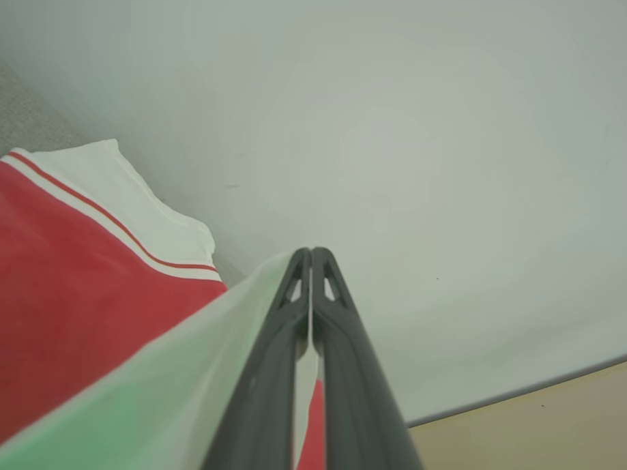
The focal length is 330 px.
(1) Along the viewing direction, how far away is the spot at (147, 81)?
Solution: Its depth is about 34.0 centimetres.
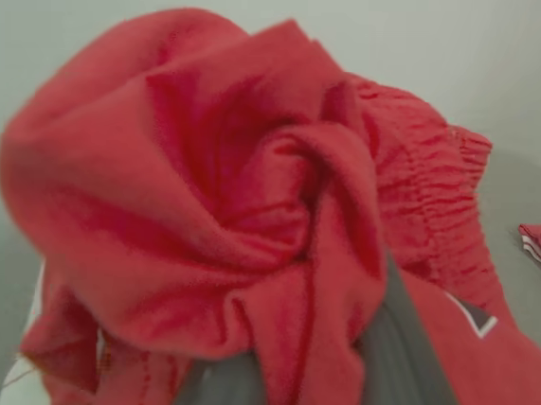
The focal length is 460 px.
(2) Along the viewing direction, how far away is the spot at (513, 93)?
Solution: Its depth is about 76.4 centimetres.
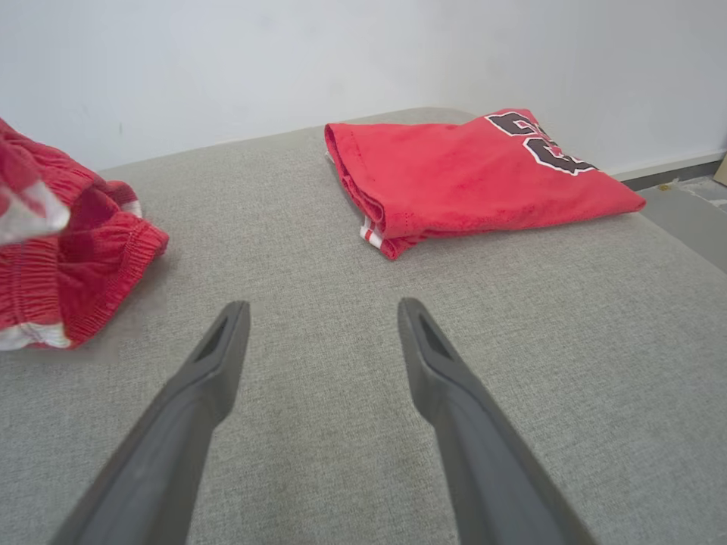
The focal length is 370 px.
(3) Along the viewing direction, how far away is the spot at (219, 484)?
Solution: Its depth is about 14.8 centimetres.
